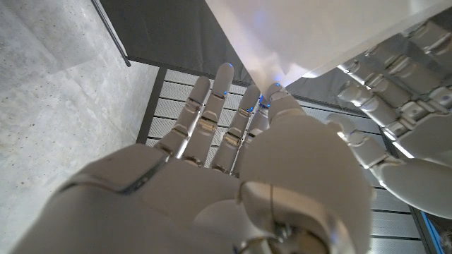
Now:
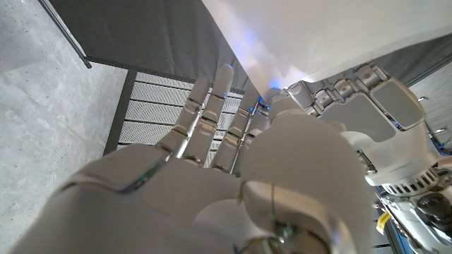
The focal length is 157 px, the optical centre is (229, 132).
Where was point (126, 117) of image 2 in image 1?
[155, 113]
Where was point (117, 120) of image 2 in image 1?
[147, 115]
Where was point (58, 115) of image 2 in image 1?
[102, 107]
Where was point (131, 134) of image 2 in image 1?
[159, 129]
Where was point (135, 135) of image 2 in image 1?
[161, 130]
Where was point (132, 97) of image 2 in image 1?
[161, 95]
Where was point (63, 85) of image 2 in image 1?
[107, 81]
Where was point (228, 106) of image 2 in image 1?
hidden
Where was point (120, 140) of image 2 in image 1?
[149, 134]
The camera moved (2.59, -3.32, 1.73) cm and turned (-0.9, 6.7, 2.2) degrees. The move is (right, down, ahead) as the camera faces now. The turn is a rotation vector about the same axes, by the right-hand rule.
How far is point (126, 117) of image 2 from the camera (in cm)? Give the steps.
In image 1: (155, 113)
Lens distortion: small
With the camera's turn undone = (155, 113) rotated by (0.9, -6.7, -2.2) degrees = (130, 113)
Disparity in x = 130 - 126 = 4 px, too small to triangulate
Depth ≈ 130.3 cm
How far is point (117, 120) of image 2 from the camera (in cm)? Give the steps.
In image 1: (147, 115)
Lens distortion: small
With the camera's turn undone = (147, 115) rotated by (0.9, -6.7, -2.2) degrees = (121, 115)
Disparity in y = 115 - 120 = -5 px, too small to triangulate
Depth ≈ 127.7 cm
